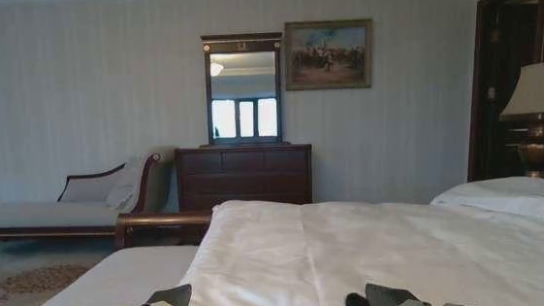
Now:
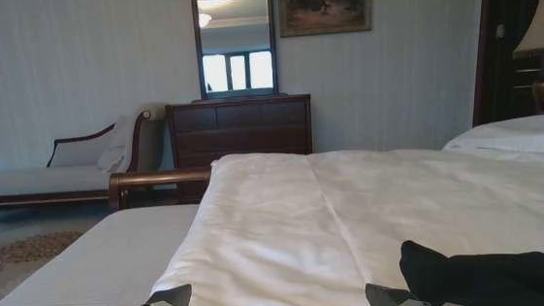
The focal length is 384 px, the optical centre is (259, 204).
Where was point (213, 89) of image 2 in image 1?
[221, 135]
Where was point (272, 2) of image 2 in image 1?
[279, 59]
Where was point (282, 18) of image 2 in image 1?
[288, 73]
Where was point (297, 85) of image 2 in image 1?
[300, 135]
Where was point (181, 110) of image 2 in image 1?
[189, 154]
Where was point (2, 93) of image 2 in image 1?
[23, 131]
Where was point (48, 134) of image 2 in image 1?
[60, 170]
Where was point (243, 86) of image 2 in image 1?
[250, 134]
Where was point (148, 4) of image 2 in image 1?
[165, 56]
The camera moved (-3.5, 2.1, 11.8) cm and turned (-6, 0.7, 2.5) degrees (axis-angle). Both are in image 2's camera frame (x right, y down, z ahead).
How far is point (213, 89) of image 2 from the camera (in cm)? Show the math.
In image 1: (221, 135)
Lens distortion: small
With the camera's turn undone = (221, 135) rotated by (6, -0.7, -2.5) degrees = (211, 94)
Shift in y = 94 - 89 = 5 px, too small to triangulate
Depth ≈ 341.1 cm
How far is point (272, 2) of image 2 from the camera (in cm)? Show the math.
In image 1: (279, 59)
Lens distortion: small
With the camera's turn undone = (279, 59) rotated by (6, -0.7, -2.5) degrees = (268, 10)
Shift in y = 10 - 2 = 8 px, too small to triangulate
Depth ≈ 325.5 cm
